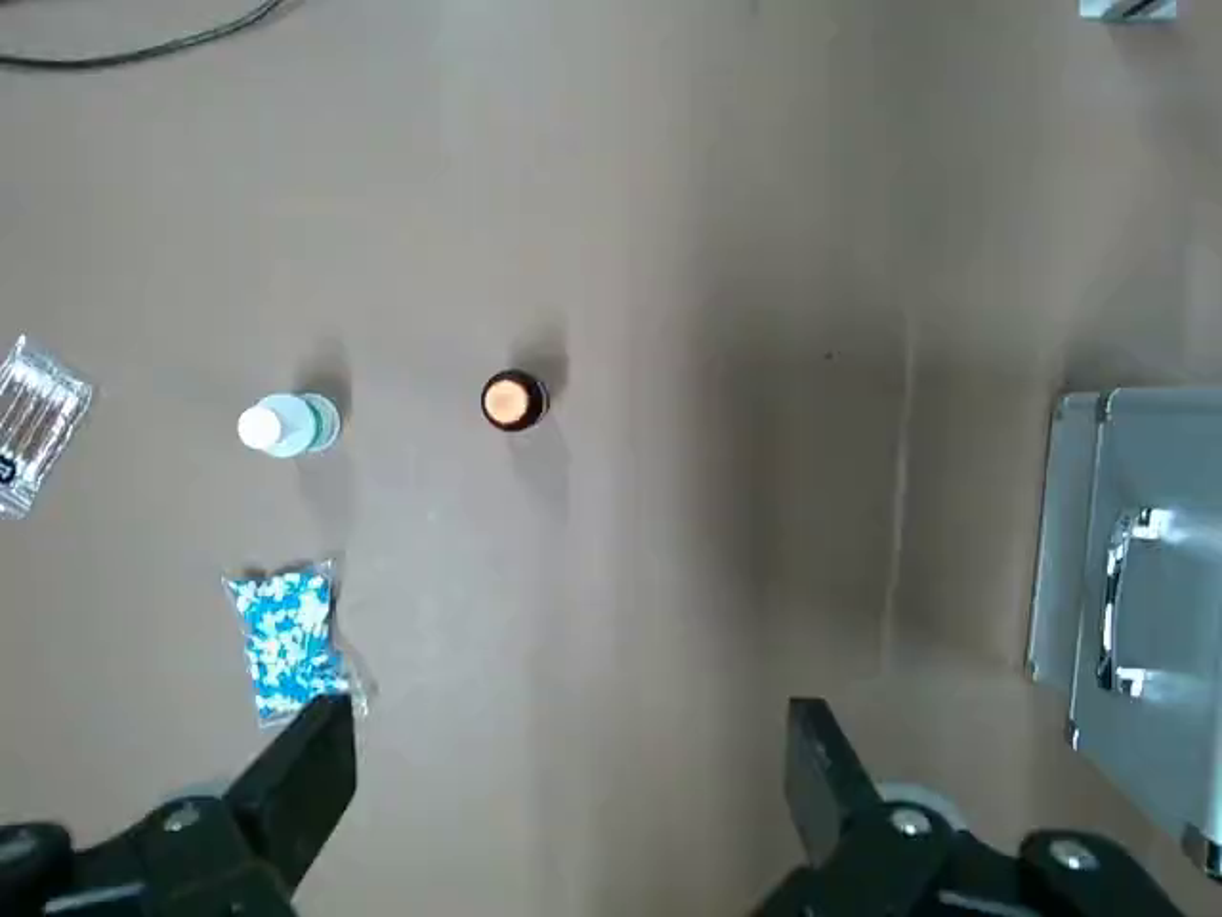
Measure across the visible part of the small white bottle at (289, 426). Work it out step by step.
Actual size ≈ 4.6 cm
Edges: (289, 394), (289, 457)
Size in the image = 457 − 394 = 63 px
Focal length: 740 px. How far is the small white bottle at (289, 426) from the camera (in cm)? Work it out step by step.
Distance from the camera = focal length × actual size / size in the image = 740 × 4.6 / 63 = 54.0 cm
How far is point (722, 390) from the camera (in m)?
0.608
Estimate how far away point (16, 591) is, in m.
0.609
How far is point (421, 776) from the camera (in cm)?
63.2
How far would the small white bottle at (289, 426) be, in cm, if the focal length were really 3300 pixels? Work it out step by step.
Distance from the camera = focal length × actual size / size in the image = 3300 × 4.6 / 63 = 241.0 cm
